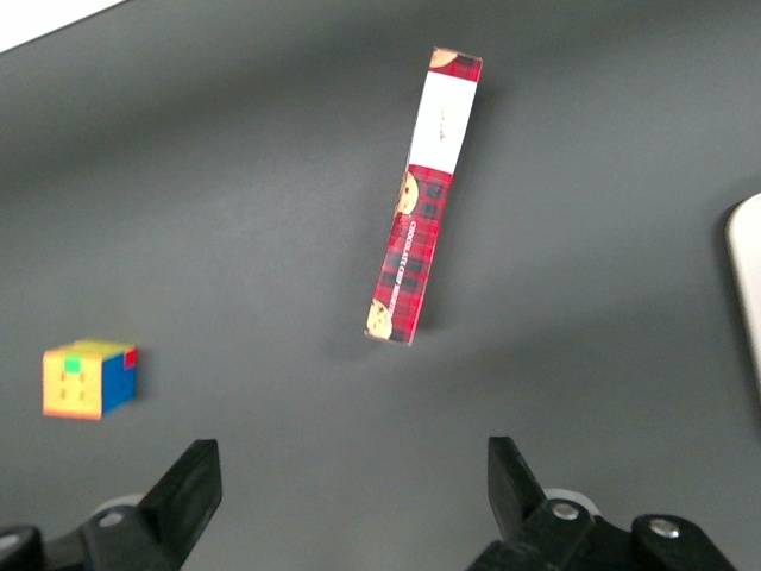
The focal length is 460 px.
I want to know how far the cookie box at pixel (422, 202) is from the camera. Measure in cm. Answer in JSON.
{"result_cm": 37.2}
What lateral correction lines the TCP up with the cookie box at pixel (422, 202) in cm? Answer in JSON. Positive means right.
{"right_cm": 4.5}
